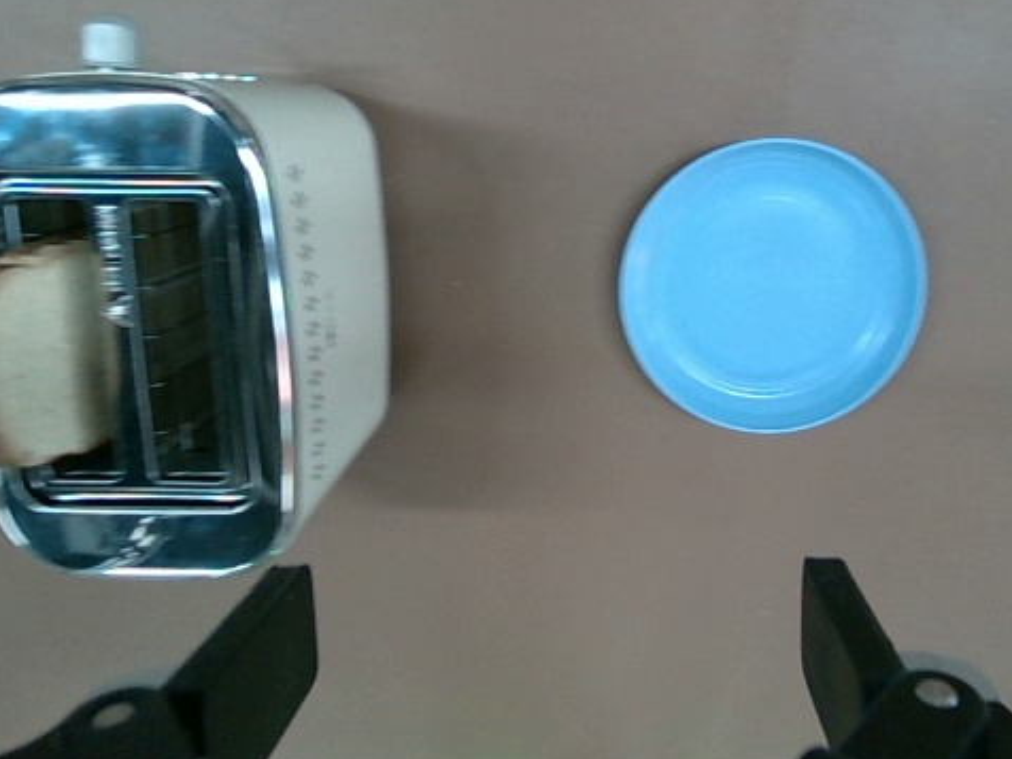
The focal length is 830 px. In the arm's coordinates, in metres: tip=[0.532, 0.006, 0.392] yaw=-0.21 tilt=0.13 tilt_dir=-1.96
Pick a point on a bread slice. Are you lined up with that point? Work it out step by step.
Bread slice: at (22, 334)
Going straight down, the gripper lands at: (615, 233)
Offset right in the image ≈ -0.257 m
Offset up in the image ≈ -0.005 m
Image right, in the arm's axes = (cos(yaw), sin(yaw)) = (cos(-0.21), sin(-0.21)) = (0.978, -0.208)
Image up, in the arm's axes = (-sin(yaw), cos(yaw)) = (0.208, 0.978)
Move = offset right * image right + offset up * image up = -0.257 * (0.978, -0.208) + (-0.005) * (0.208, 0.978) = (-0.252, 0.049) m
Target = tip + move = (0.532, 0.006) + (-0.252, 0.049) = (0.280, 0.055) m
Length of the move = sqrt((-0.252)^2 + 0.049^2) = 0.257 m
Lined up (within 0.02 m)? 0.257 >= 0.02, so no
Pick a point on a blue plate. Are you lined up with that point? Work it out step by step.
Blue plate: at (772, 271)
Going straight down, the gripper lands at: (615, 233)
Offset right in the image ≈ 0.105 m
Offset up in the image ≈ -0.026 m
Image right, in the arm's axes = (cos(yaw), sin(yaw)) = (cos(-0.21), sin(-0.21)) = (0.978, -0.208)
Image up, in the arm's axes = (-sin(yaw), cos(yaw)) = (0.208, 0.978)
Move = offset right * image right + offset up * image up = 0.105 * (0.978, -0.208) + (-0.026) * (0.208, 0.978) = (0.097, -0.047) m
Target = tip + move = (0.532, 0.006) + (0.097, -0.047) = (0.629, -0.041) m
Length of the move = sqrt(0.097^2 + (-0.047)^2) = 0.108 m
Lined up (within 0.02 m)? 0.108 >= 0.02, so no
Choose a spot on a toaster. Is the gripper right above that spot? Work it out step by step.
Toaster: at (224, 194)
Going straight down, the gripper lands at: (615, 233)
Offset right in the image ≈ -0.172 m
Offset up in the image ≈ 0.052 m
Image right, in the arm's axes = (cos(yaw), sin(yaw)) = (cos(-0.21), sin(-0.21)) = (0.978, -0.208)
Image up, in the arm's axes = (-sin(yaw), cos(yaw)) = (0.208, 0.978)
Move = offset right * image right + offset up * image up = -0.172 * (0.978, -0.208) + 0.052 * (0.208, 0.978) = (-0.157, 0.087) m
Target = tip + move = (0.532, 0.006) + (-0.157, 0.087) = (0.375, 0.093) m
Length of the move = sqrt((-0.157)^2 + 0.087^2) = 0.179 m
Lined up (within 0.02 m)? 0.179 >= 0.02, so no
